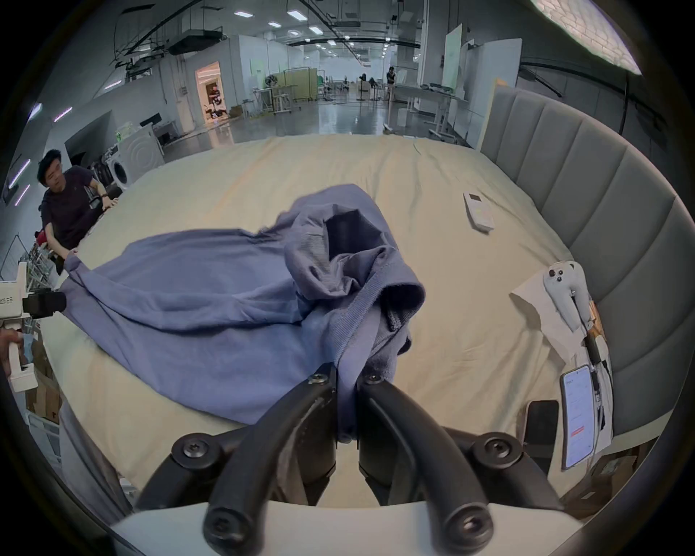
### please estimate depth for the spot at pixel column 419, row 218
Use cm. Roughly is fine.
About 36 centimetres

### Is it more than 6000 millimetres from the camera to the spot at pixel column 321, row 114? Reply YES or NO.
NO

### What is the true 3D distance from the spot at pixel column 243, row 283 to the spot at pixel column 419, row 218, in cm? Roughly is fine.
About 32 centimetres

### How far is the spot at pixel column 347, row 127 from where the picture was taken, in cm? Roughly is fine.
About 264 centimetres

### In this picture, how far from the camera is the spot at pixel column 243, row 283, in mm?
About 257 millimetres

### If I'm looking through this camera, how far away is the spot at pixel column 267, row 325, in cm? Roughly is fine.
About 22 centimetres

